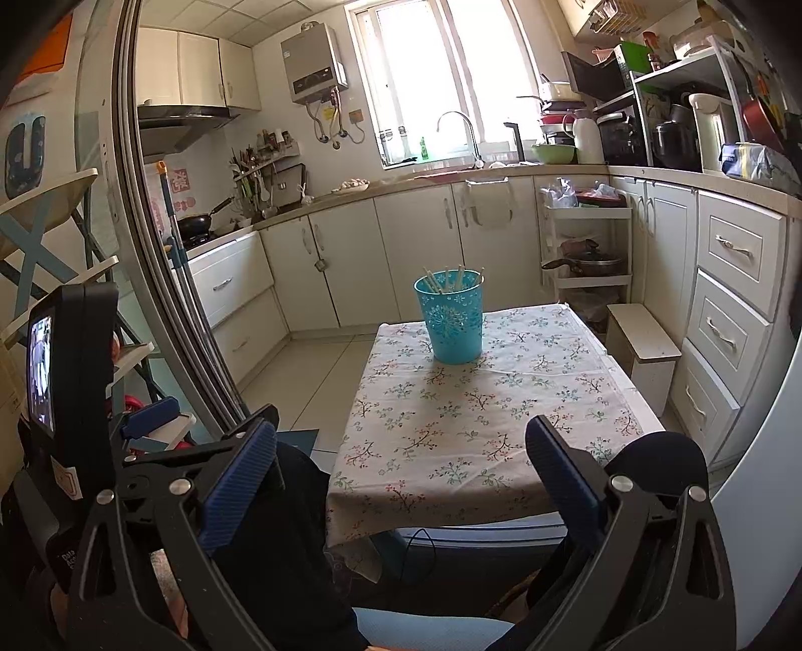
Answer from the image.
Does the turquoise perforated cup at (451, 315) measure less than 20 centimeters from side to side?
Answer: yes
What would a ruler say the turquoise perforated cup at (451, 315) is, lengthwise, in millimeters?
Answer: 200 millimeters
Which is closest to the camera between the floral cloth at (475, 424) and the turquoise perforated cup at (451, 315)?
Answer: the floral cloth
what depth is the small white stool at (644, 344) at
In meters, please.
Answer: 0.748 meters
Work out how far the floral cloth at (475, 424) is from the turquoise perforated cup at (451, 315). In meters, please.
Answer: 0.202 meters
